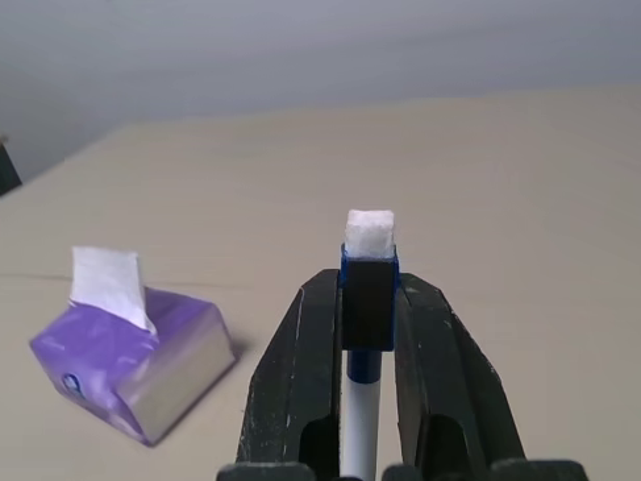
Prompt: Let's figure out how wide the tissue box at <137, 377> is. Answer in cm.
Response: 10.9 cm

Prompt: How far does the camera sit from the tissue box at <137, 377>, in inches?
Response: 13.9 in

